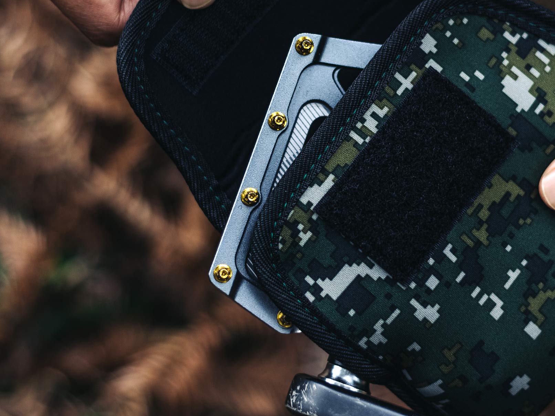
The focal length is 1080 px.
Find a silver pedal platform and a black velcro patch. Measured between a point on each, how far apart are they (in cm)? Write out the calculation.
Silver pedal platform: pixel (279, 149), depth ≈ 37.9 cm
Black velcro patch: pixel (416, 176), depth ≈ 36.6 cm
Difference across the image ≈ 4.9 cm
Depth difference = 37.9 − 36.6 = 1.3 cm
Straight-line distance = √(difference across the image² + depth difference²) = √(4.9² + 1.3²) = 5.1 cm
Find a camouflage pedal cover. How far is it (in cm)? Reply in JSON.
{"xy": [470, 213], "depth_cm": 37.2}
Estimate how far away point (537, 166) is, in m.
0.379
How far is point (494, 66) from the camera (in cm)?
37.9
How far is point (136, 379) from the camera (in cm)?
52.5
